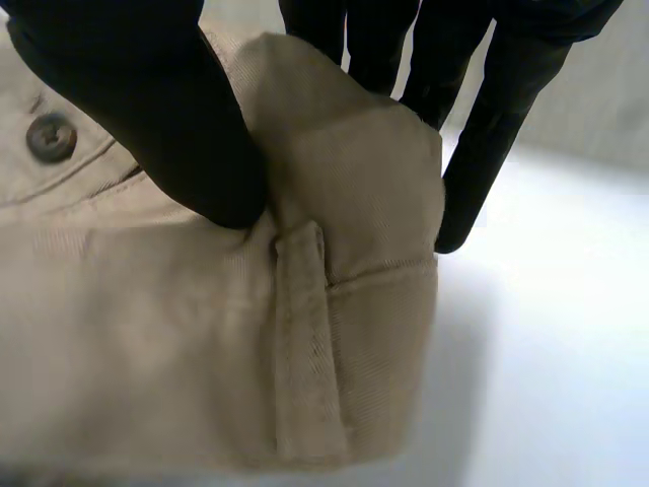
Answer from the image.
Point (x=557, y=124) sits 0.502 m from the camera.
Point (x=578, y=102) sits 0.482 m from the camera.
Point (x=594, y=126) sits 0.482 m from the camera.
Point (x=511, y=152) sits 0.539 m from the camera.
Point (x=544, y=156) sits 0.522 m from the camera.
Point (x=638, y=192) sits 0.458 m from the camera.
